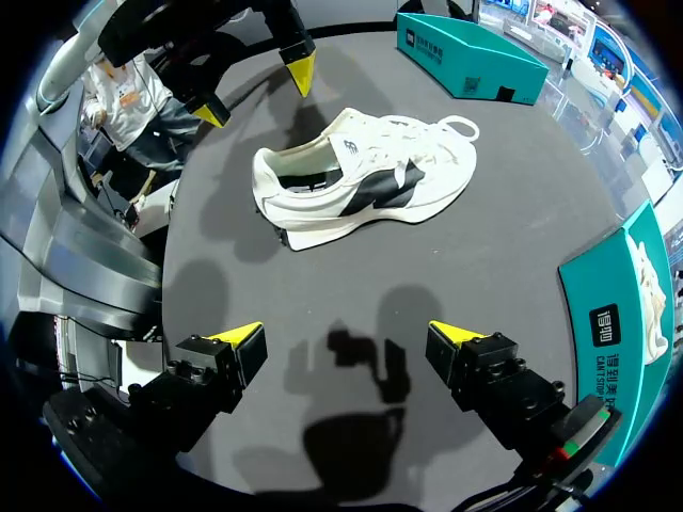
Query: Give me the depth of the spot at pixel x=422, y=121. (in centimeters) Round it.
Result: Maybe 35 cm.
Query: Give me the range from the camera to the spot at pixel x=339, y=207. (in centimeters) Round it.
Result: That's 23 cm.
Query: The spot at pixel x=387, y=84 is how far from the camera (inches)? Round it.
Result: 16 in.
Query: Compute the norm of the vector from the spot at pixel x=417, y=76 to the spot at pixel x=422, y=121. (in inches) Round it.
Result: roughly 8 in
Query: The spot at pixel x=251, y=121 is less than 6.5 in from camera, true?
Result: nope
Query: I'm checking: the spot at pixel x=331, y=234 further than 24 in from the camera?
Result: nope
